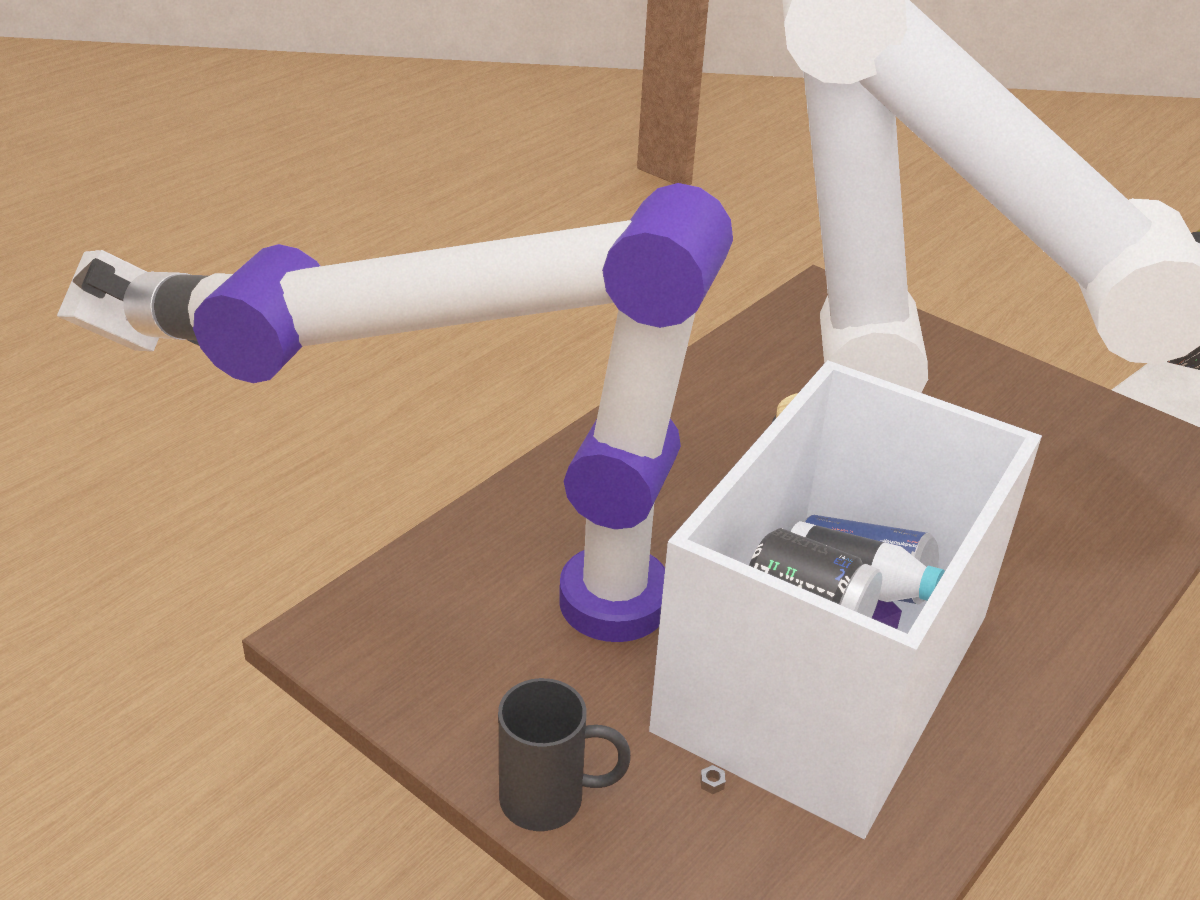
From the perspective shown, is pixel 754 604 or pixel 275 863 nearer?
pixel 754 604

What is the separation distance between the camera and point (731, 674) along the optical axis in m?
1.03

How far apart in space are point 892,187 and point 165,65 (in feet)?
11.13

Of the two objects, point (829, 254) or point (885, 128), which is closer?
point (885, 128)

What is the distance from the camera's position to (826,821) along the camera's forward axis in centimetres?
106.5

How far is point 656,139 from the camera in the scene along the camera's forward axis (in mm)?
3543

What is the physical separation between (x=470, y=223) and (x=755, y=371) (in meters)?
1.92

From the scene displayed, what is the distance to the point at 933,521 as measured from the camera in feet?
4.00

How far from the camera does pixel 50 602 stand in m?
2.24

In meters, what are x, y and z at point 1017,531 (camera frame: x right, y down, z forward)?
(0.434, 0.085, 1.360)

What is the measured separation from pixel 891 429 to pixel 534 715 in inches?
16.37

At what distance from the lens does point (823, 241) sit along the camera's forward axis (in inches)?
51.66

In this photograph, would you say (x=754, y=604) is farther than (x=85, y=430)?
No

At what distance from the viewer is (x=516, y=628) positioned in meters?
1.22

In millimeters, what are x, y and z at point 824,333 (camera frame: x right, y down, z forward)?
(240, -124, 1399)

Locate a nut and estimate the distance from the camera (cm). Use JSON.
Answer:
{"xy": [712, 774], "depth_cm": 109.2}

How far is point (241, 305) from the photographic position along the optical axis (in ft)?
3.28

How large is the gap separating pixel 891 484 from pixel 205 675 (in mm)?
1324
